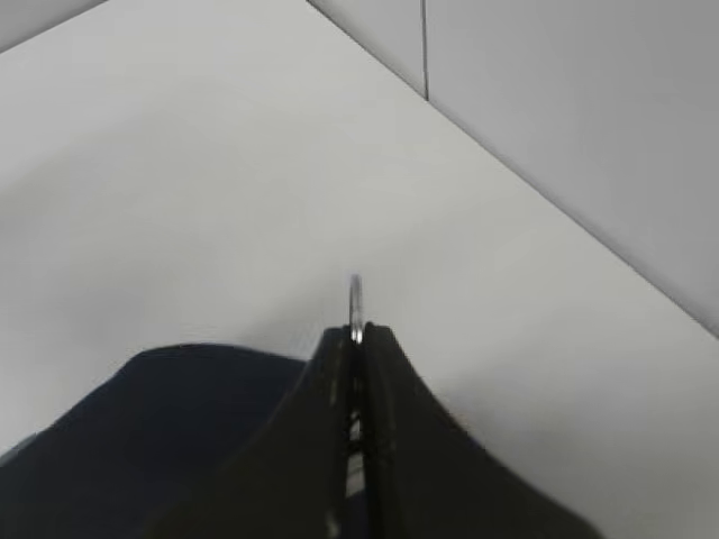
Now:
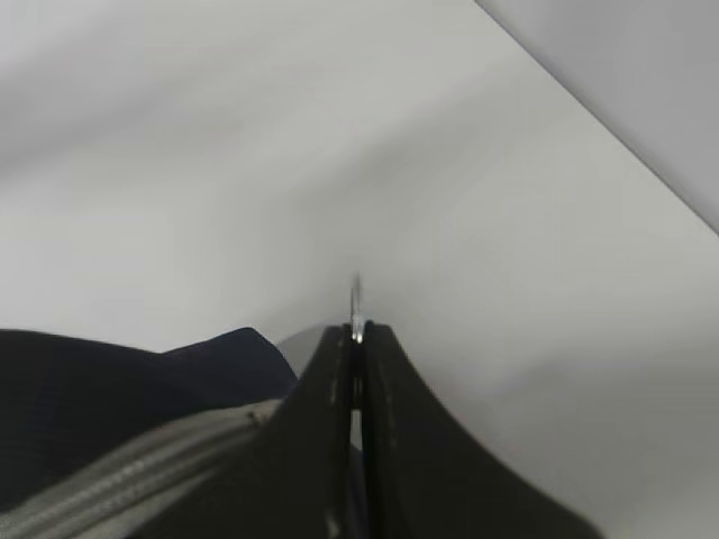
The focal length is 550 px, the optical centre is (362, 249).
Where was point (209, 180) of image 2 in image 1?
[236, 273]
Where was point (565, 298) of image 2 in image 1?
[553, 349]
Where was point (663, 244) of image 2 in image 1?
[622, 301]
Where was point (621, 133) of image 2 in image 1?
[576, 216]
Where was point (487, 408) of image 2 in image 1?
[502, 446]
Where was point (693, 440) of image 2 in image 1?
[671, 455]
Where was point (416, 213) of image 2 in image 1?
[420, 289]
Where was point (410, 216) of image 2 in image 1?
[416, 292]
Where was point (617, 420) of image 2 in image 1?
[609, 445]
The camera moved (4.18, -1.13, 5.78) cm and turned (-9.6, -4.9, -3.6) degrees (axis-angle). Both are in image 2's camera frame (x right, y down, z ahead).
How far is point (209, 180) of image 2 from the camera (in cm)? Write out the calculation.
Match in image 1: (236, 273)
Lens distortion: small
Corrected for the turn = (236, 273) rotated by (9.6, 4.9, 3.6) degrees = (286, 174)
Disparity in x = 286 − 209 = 77 px
Pixels from centre = 286 − 362 = -76 px
Depth = (focal length × move right − pixels from centre × move ahead) ÷ disparity = (550 × 4.18 − (-76) × 5.78) ÷ 77 = (2299 − (-439.28)) ÷ 77 = 2738.28 ÷ 77 = 35.6 cm
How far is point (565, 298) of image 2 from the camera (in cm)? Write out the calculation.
Match in image 1: (553, 349)
Lens distortion: small
Corrected for the turn = (553, 349) rotated by (9.6, 4.9, 3.6) degrees = (599, 271)
Disparity in x = 599 − 565 = 34 px
Pixels from centre = 599 − 362 = 237 px
Depth = (focal length × move right − pixels from centre × move ahead) ÷ disparity = (550 × 4.18 − 237 × 5.78) ÷ 34 = (2299 − 1369.86) ÷ 34 = 929.14 ÷ 34 = 27.3 cm
